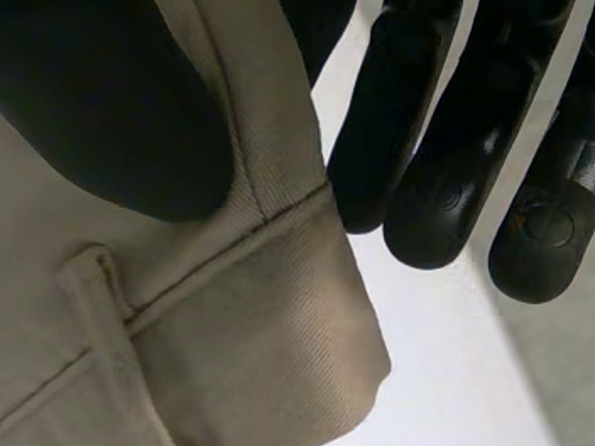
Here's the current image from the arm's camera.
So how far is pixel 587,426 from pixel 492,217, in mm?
257 mm.
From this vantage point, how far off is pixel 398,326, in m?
0.589 m.
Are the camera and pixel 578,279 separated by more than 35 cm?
Yep.
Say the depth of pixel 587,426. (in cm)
70.5 cm.
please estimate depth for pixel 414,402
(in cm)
55.3 cm.
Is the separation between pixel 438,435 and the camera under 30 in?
Yep.
